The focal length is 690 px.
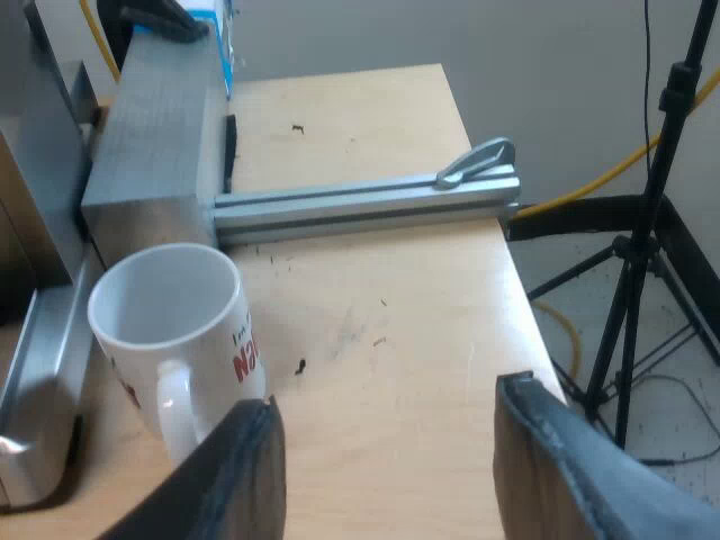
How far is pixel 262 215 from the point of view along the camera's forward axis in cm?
52.6

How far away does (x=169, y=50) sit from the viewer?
62.6cm

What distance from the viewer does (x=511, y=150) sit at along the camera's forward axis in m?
0.560

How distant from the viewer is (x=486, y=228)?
0.549 meters

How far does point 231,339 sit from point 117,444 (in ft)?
0.366

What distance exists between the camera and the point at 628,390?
106.6 centimetres

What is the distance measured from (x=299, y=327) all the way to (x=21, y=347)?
172mm

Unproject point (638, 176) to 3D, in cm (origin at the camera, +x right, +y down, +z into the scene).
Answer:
(60.5, -24.0, 156.4)

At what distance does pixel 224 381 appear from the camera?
15.23 inches

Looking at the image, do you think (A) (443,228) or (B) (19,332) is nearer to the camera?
(B) (19,332)

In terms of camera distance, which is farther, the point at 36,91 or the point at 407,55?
the point at 407,55

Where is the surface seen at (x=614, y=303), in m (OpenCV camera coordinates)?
(0.380, 0.033, 1.075)

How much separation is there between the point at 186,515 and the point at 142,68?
23.07 inches

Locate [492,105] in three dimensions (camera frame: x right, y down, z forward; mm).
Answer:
(243, -354, 1378)

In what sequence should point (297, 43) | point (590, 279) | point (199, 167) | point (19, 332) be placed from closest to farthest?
point (19, 332) → point (199, 167) → point (297, 43) → point (590, 279)

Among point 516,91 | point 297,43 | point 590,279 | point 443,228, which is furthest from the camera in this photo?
point 590,279

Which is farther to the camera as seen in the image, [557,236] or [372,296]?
[557,236]

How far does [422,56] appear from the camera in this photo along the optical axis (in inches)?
50.68

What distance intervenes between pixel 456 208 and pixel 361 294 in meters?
0.112

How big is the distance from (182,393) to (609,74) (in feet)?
4.082

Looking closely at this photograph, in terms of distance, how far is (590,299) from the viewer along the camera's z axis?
152.7 centimetres

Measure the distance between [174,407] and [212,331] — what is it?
0.143ft

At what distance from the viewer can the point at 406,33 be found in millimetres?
1250
